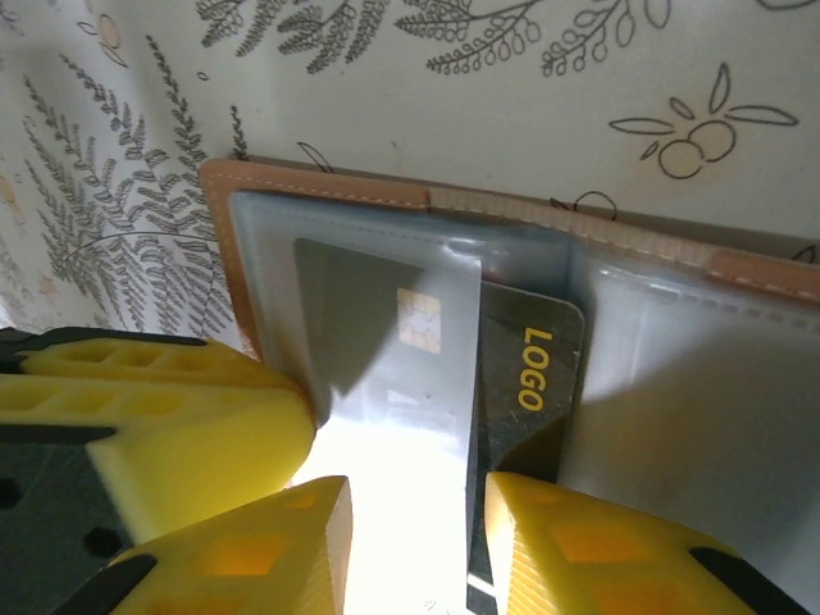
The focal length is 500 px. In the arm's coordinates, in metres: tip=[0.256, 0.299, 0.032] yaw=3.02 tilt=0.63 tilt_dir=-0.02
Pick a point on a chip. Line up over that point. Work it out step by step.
Chip: at (419, 320)
Where the gripper would land: (460, 450)
Offset right in the picture ≈ -0.009 m
Offset up in the picture ≈ 0.029 m
Picture right, in the arm's axes = (cos(yaw), sin(yaw)) = (cos(3.02), sin(3.02)) = (-0.993, 0.121)
Picture up, in the arm's axes = (-sin(yaw), cos(yaw)) = (-0.121, -0.993)
Move = offset right × picture right + offset up × picture up = -0.009 × (-0.993, 0.121) + 0.029 × (-0.121, -0.993) = (0.005, -0.030) m
Target = tip + move = (0.256, 0.299) + (0.005, -0.030) = (0.261, 0.269) m
Distance to move = √(0.005² + (-0.030)²) = 0.030 m
Already lined up (within 0.02 m)? 0.030 ≥ 0.02, so no
